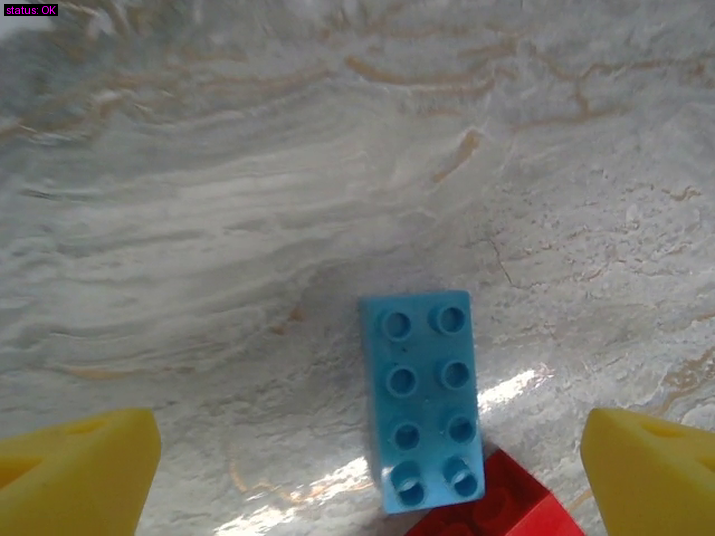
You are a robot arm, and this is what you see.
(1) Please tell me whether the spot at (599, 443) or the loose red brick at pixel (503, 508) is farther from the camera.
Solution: The loose red brick at pixel (503, 508)
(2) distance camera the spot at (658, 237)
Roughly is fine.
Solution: About 0.16 m
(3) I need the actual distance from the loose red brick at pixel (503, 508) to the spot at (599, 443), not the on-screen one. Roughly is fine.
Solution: About 0.06 m
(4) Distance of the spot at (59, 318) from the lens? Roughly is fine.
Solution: About 0.13 m
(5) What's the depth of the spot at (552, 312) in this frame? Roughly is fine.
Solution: About 0.16 m
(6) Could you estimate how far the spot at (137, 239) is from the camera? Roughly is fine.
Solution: About 0.14 m
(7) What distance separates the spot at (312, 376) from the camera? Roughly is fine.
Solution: About 0.14 m
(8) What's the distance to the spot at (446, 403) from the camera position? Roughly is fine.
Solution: About 0.13 m
